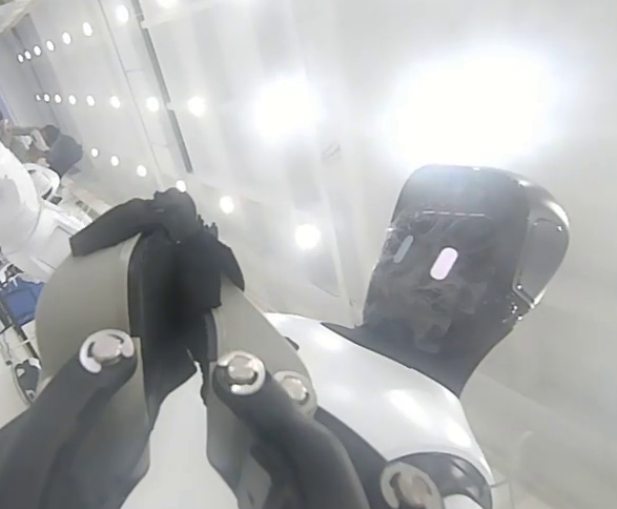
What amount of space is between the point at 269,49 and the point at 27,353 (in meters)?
6.64

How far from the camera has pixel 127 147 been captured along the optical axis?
36.338 ft

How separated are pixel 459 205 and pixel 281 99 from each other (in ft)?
28.46

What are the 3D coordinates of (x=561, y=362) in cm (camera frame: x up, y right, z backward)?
(-146.0, 321.5, -754.5)

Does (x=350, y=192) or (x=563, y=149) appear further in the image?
(x=350, y=192)

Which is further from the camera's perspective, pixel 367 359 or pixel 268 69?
pixel 268 69

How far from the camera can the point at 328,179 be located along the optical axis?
8767 mm

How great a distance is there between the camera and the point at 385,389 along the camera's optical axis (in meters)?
0.46

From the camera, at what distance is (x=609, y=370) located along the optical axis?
7.16 meters

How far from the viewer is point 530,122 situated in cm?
631.0

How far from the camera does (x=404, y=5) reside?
6637 millimetres

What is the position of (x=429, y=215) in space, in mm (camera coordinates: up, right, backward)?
(45, 124, -588)

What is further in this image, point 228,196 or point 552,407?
point 228,196

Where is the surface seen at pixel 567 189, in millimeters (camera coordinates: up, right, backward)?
(754, 2792, -6411)

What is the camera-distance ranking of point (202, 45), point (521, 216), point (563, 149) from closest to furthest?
point (521, 216), point (563, 149), point (202, 45)

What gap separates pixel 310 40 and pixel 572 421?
6.82 meters

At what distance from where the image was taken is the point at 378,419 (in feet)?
1.41

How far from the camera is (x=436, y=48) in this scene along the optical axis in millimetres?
6609

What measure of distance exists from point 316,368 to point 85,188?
40.453 feet

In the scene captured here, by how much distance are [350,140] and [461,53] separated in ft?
7.02

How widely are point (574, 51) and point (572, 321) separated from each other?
131.94 inches

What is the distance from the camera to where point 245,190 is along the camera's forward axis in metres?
10.38

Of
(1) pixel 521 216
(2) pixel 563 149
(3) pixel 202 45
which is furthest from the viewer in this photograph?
(3) pixel 202 45
